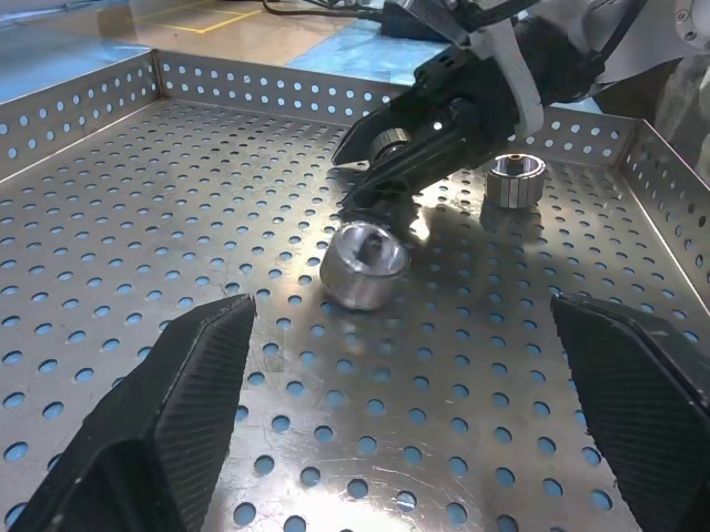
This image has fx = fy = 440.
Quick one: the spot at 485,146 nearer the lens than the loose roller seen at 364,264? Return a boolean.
false

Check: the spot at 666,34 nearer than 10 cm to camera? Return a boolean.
false

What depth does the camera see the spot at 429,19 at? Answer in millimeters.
216 mm

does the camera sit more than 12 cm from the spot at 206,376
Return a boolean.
false

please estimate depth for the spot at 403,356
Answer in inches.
6.8 in

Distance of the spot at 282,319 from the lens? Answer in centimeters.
18.4 cm

